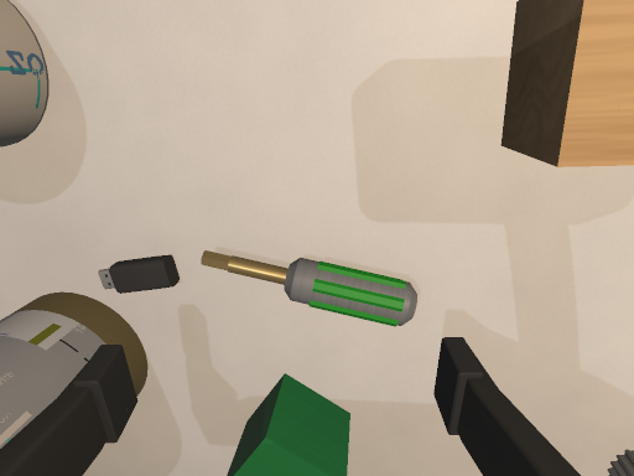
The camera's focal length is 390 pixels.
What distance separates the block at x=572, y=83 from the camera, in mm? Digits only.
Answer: 82
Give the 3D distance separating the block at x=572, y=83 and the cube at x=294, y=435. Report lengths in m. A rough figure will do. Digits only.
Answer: 0.13
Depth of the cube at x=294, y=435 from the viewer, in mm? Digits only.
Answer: 142
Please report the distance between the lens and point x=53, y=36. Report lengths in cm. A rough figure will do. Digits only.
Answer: 13
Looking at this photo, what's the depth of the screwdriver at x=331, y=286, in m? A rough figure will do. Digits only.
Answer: 0.13
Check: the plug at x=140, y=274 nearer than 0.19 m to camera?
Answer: Yes.
